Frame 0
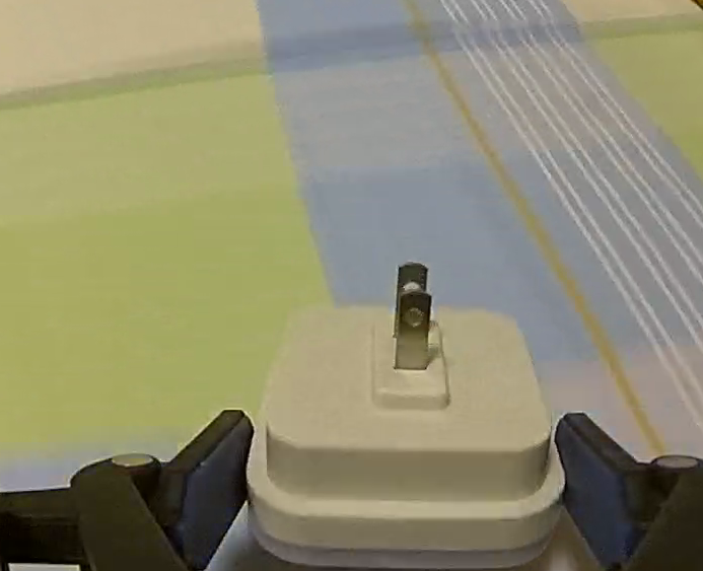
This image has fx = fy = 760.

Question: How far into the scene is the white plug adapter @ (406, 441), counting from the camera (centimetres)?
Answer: roughly 12.8 cm

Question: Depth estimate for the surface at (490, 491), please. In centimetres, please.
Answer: roughly 12.8 cm

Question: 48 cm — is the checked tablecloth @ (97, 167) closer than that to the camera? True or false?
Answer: true

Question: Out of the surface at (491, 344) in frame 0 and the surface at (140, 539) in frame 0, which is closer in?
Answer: the surface at (140, 539) in frame 0

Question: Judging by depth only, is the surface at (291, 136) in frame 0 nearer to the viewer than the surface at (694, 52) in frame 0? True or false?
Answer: true

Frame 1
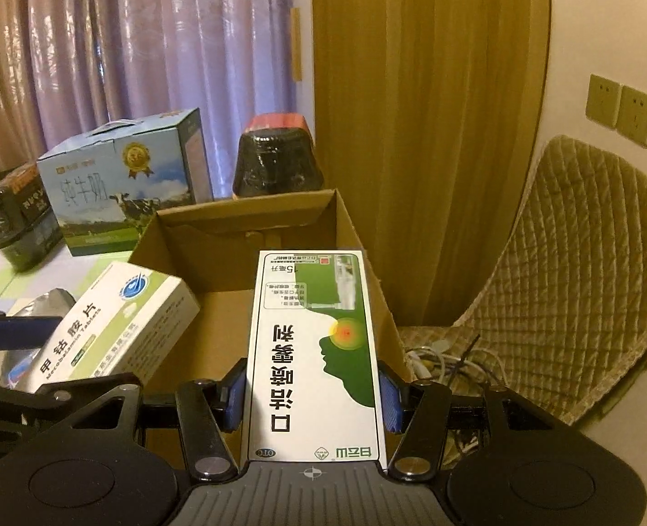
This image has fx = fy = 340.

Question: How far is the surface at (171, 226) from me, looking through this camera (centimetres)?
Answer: roughly 36.6 cm

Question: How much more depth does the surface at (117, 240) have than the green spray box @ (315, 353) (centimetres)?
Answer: roughly 38.0 cm

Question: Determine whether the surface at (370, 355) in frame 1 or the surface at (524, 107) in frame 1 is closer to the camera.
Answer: the surface at (370, 355) in frame 1

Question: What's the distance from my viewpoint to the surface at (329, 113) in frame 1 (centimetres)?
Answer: roughly 59.2 cm

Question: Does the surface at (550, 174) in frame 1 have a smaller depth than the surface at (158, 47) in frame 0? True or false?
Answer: false

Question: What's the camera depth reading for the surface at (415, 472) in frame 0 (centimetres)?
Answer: roughly 12.7 cm

